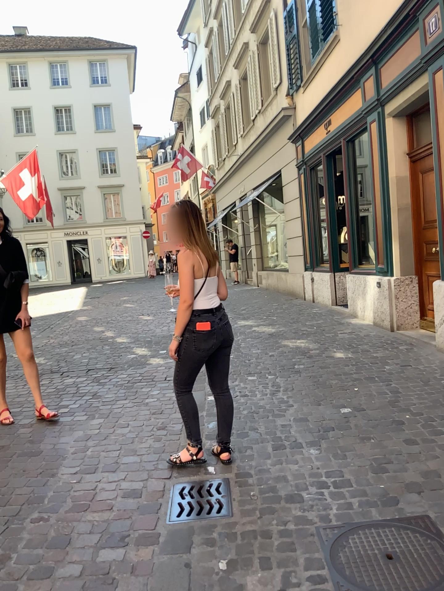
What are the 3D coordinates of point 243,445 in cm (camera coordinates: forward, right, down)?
(316, 13, 97)

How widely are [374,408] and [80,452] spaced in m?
2.07

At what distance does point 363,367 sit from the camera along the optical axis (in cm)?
467

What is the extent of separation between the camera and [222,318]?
288 cm

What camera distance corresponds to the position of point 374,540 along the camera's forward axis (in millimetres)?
2070

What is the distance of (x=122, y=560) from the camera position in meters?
2.07

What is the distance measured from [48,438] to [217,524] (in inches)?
67.0

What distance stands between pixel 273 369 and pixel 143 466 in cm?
220

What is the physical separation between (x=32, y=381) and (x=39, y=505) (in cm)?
146

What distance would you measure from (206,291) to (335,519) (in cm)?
132

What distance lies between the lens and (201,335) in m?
2.78

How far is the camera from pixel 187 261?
2826mm

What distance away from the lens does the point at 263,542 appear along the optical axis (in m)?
2.12

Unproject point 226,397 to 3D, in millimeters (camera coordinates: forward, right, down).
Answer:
(2945, 22, 619)

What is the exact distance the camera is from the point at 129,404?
4109mm

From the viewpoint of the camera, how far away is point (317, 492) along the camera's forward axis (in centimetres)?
250

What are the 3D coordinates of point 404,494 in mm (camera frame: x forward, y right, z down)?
(2396, 884, 976)

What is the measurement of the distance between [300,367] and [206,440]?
1899mm

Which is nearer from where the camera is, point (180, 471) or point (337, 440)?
point (180, 471)
